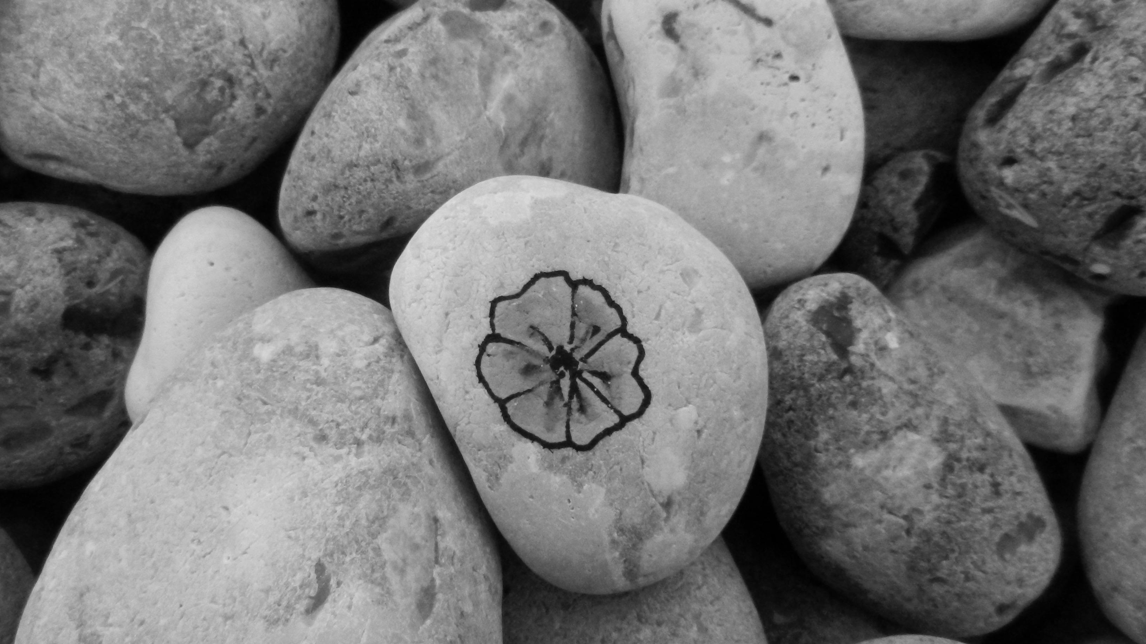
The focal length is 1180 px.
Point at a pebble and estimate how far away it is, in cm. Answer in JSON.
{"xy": [586, 374], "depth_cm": 17.2}
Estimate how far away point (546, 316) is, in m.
0.172
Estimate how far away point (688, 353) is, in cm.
17.3
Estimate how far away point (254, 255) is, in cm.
20.3
